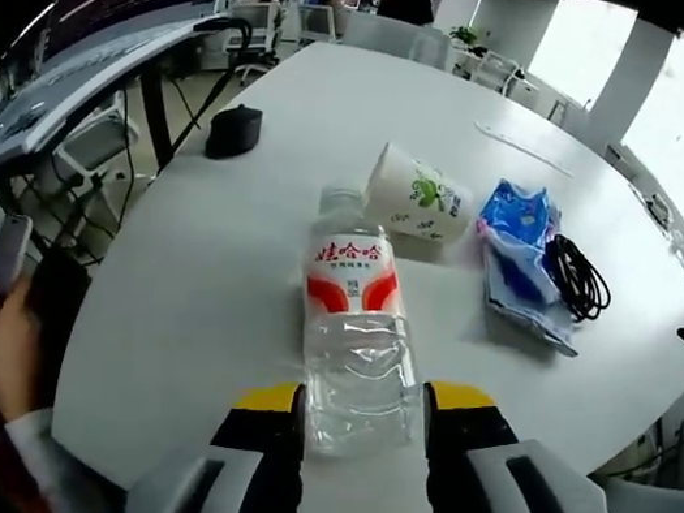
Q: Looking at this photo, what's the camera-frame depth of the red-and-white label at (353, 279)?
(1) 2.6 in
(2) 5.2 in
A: 2
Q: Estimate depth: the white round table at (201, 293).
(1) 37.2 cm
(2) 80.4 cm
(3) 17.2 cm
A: 3
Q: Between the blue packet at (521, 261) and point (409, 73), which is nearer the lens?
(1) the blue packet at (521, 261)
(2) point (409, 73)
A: 1
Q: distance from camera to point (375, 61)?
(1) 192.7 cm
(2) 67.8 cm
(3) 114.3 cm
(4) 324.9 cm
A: 2
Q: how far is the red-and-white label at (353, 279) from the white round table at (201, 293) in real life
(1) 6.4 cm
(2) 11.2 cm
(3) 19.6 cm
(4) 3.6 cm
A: 2
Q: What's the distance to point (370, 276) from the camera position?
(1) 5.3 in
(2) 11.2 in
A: 1
